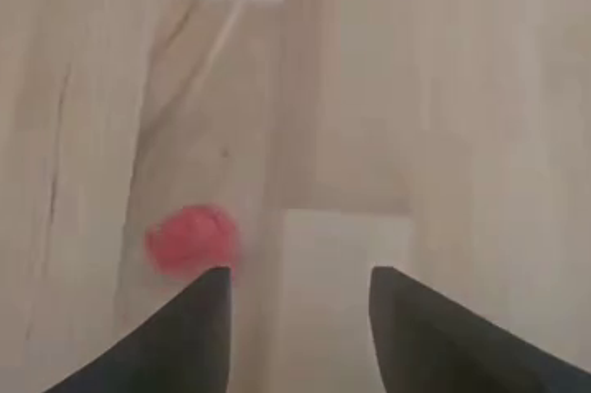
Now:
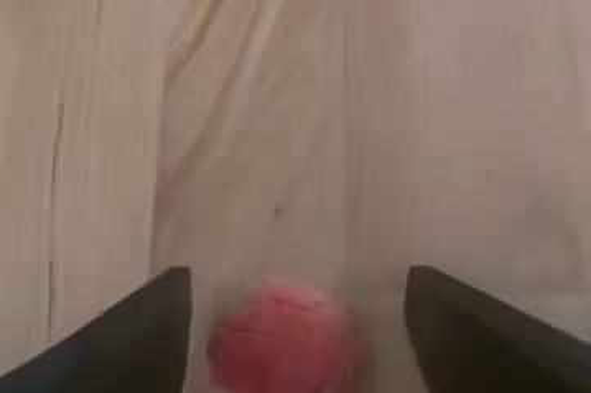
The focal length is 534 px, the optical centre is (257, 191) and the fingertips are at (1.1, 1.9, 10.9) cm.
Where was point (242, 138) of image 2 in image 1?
[226, 111]
